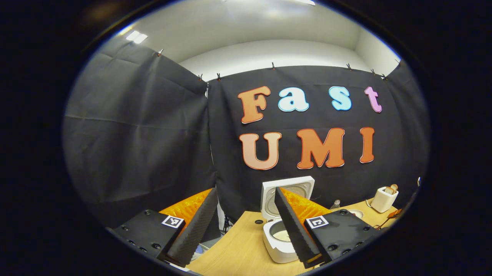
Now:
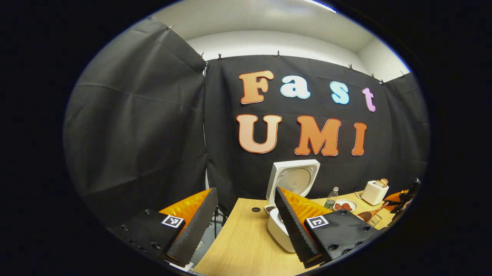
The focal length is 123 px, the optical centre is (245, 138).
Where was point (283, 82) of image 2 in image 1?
[280, 97]
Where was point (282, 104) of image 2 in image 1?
[281, 120]
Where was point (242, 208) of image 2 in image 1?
[246, 220]
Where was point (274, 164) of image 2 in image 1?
[263, 184]
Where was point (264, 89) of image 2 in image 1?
[262, 107]
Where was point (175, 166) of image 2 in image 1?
[184, 183]
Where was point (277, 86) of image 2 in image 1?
[275, 102]
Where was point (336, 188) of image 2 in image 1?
[337, 202]
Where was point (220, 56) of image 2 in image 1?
[218, 75]
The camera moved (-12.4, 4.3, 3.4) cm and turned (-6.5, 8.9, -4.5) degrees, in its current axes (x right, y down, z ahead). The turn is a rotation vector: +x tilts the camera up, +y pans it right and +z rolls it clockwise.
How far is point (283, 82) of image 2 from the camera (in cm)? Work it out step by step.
In image 1: (280, 97)
Lens distortion: too large to triangulate
Depth by eye ≈ 81.8 cm
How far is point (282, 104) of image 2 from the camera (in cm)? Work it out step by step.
In image 1: (281, 120)
Lens distortion: too large to triangulate
Depth by eye ≈ 82.5 cm
